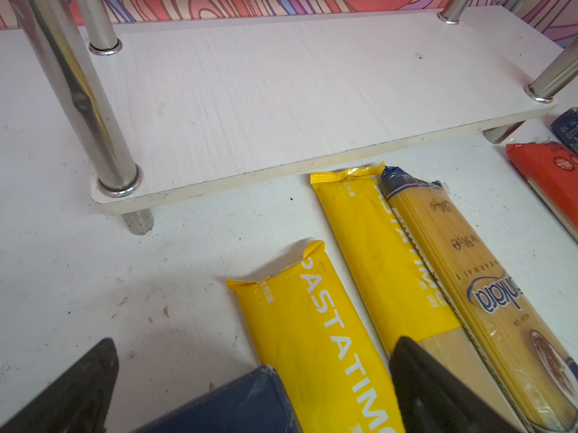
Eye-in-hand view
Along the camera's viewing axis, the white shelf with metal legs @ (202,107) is 9.8 in out.
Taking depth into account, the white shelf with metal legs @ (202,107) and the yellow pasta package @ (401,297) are 8.7 in apart.
